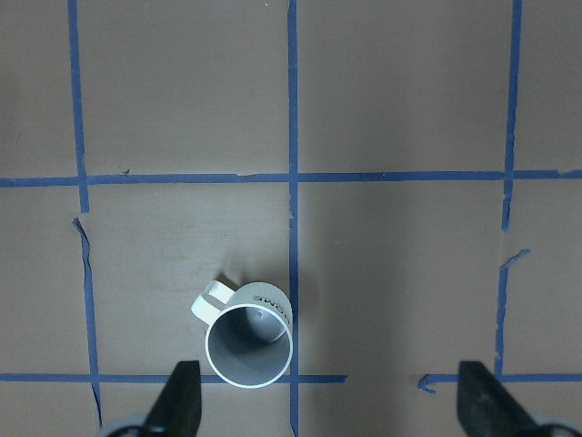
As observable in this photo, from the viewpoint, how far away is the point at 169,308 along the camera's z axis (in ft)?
1.622

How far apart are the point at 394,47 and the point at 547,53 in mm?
166

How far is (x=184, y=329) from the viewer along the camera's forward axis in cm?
49.7

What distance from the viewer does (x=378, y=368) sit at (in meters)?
0.497

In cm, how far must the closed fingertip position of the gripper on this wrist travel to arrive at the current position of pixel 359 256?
32.8

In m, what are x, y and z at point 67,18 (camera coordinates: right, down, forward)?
(-0.248, -0.218, 0.458)

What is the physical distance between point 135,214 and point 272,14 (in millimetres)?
269

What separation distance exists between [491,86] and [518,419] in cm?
42.7

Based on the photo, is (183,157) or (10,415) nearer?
(183,157)

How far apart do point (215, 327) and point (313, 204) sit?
169 millimetres

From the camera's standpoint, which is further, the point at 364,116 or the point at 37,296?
the point at 37,296

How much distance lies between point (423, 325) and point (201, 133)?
1.103 feet

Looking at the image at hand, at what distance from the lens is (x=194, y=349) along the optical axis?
50.0 cm

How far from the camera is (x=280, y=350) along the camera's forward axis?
18.00 inches

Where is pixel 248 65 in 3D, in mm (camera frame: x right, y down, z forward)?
(-51, -167, 460)

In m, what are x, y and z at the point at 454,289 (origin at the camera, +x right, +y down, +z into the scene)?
(0.183, 0.083, 0.484)

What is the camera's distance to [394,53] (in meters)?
0.455

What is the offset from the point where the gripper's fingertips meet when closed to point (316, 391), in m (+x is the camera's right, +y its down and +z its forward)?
(0.014, 0.150, 0.342)

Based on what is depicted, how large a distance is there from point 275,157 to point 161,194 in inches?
5.35

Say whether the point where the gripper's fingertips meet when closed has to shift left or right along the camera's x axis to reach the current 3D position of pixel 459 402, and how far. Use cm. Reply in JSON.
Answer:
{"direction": "right", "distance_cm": 4.5}

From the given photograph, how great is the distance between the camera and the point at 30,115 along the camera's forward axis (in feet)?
1.544

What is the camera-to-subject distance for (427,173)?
470mm

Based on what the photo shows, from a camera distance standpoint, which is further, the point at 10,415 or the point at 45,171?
the point at 10,415

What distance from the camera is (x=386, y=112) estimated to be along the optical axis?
1.519ft

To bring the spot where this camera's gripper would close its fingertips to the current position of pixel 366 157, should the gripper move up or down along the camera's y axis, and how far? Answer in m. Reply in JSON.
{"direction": "up", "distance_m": 0.126}
